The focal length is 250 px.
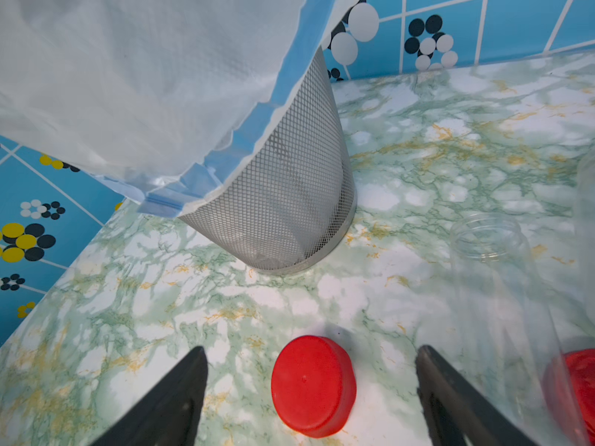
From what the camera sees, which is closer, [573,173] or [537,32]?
[573,173]

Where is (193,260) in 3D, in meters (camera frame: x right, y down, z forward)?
(-0.155, 0.052, 0.381)

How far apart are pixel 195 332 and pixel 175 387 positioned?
0.26 meters

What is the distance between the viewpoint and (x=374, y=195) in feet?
1.04

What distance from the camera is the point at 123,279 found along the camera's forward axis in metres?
0.42

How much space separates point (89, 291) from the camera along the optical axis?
17.45 inches

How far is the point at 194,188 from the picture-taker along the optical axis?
0.15 m

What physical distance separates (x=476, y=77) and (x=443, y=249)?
0.28m

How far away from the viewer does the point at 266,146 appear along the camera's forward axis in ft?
0.56

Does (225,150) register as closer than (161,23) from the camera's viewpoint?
No

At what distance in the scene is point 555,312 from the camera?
19.1cm

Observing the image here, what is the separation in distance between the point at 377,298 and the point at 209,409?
19.9 cm

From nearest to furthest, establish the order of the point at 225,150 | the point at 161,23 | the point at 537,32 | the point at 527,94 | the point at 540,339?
the point at 161,23
the point at 225,150
the point at 540,339
the point at 527,94
the point at 537,32

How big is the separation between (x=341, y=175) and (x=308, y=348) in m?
0.16

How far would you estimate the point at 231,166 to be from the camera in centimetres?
14.9

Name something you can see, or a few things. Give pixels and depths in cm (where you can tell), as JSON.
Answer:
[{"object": "grey mesh bin", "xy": [290, 192]}, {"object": "red lid", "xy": [313, 386], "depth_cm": 20.3}]

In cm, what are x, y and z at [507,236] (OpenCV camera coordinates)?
(20.2, 1.2, 23.3)

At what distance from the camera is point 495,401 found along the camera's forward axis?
179 mm
